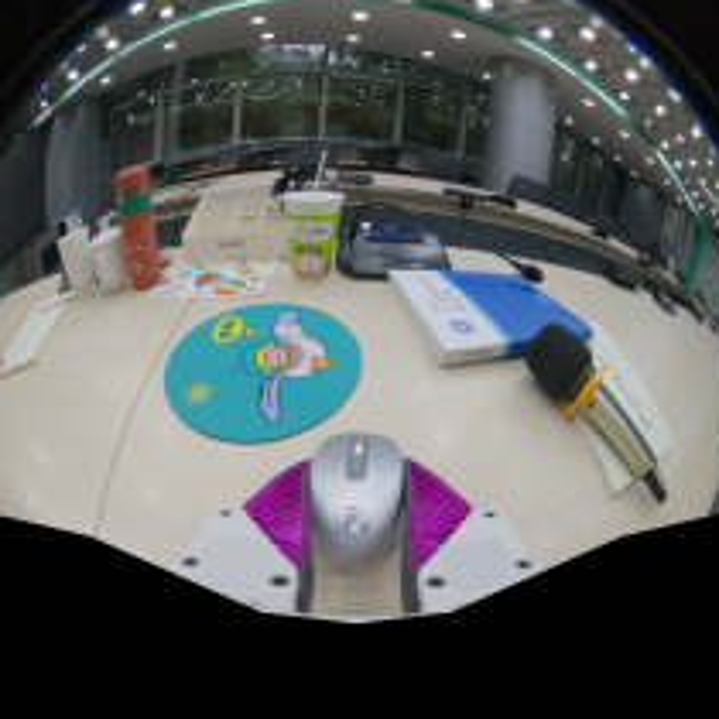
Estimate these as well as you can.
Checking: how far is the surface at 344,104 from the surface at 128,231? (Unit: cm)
approx 505.5cm
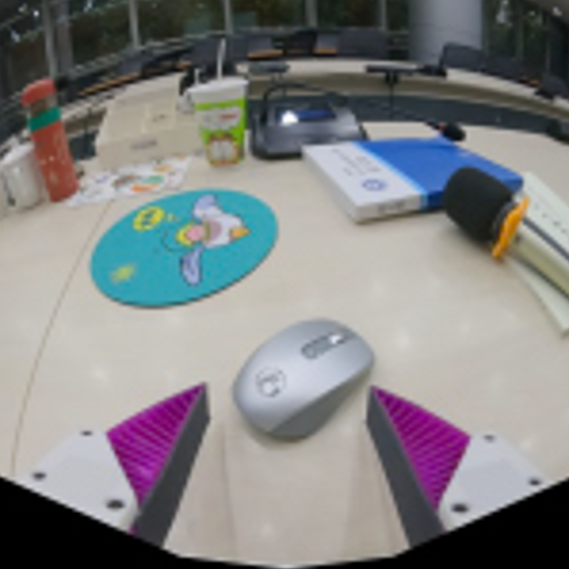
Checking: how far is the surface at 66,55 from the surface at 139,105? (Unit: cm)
approx 502.1cm
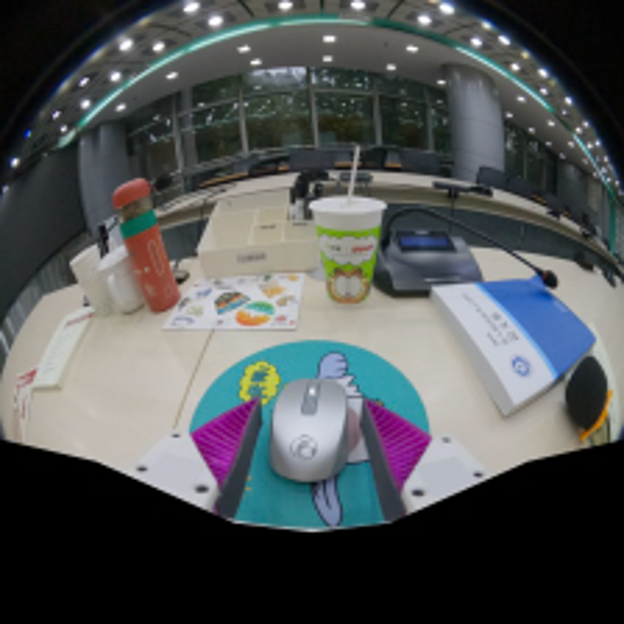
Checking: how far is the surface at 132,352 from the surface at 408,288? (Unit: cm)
approx 41.6cm
